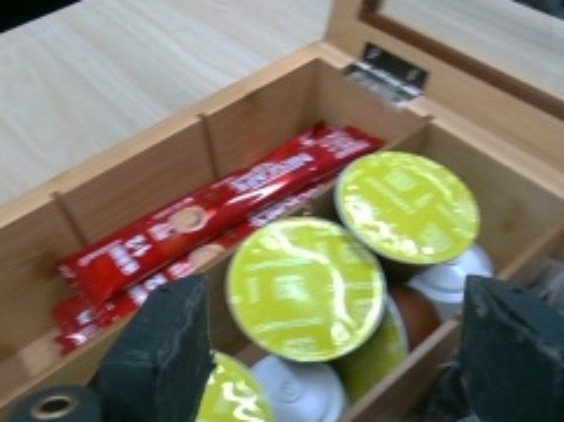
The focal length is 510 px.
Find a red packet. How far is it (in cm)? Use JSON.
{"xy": [117, 259], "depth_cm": 19.9}
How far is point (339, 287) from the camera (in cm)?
17.2
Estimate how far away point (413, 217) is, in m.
0.182
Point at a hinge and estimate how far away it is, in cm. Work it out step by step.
Pixel: (388, 75)
Edge pixels: (377, 95), (396, 57)
Size in pixels = sqrt((396 - 377)^2 + (95 - 57)^2) = 42 px
Real size ≈ 2.0 cm
Distance = focal length * real size / size in pixels = 510 * 2.0 / 42 = 24.3 cm
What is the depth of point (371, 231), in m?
0.177
